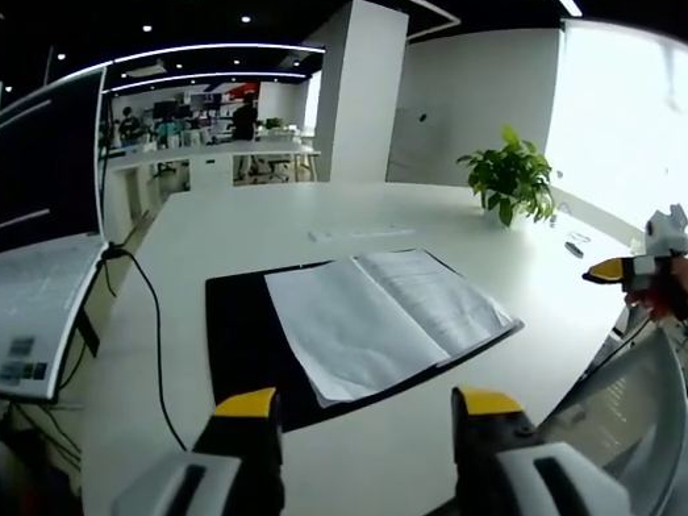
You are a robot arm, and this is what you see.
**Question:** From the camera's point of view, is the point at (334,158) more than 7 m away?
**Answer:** Nope

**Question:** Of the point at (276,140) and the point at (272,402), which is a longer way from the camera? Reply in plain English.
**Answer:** Of the point at (276,140) and the point at (272,402), the one sitting further away is the point at (276,140).

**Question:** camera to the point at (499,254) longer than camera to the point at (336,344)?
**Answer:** Yep

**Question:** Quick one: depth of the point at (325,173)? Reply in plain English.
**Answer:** Looking through the camera, the point at (325,173) is about 3.06 m away.

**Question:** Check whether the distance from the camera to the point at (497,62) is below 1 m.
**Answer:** Nope

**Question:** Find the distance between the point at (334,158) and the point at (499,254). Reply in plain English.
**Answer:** The point at (334,158) and the point at (499,254) are 2.52 m apart.

